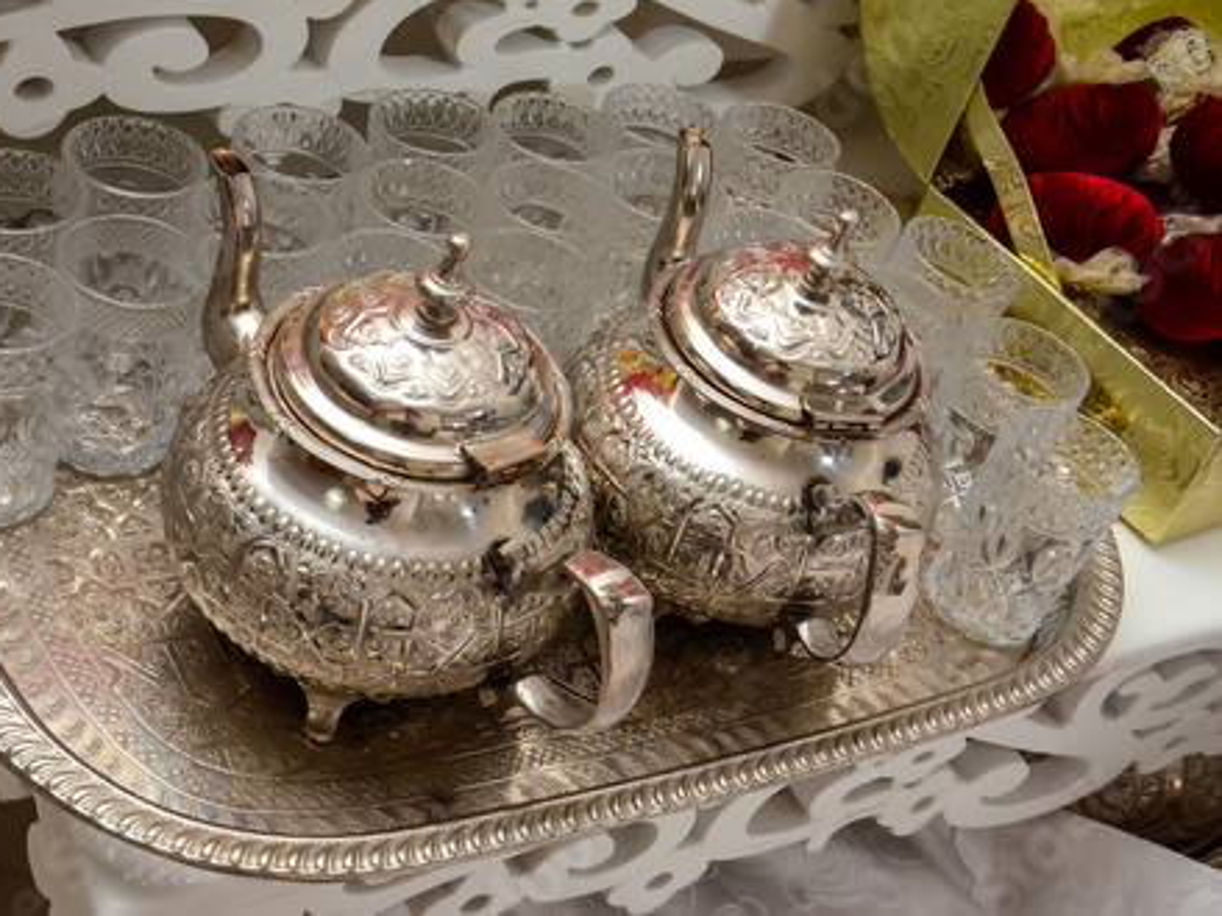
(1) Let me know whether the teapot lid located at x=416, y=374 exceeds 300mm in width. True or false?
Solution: false
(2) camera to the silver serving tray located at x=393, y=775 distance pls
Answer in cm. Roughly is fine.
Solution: 96
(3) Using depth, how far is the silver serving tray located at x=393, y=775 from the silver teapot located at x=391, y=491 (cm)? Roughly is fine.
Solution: 12
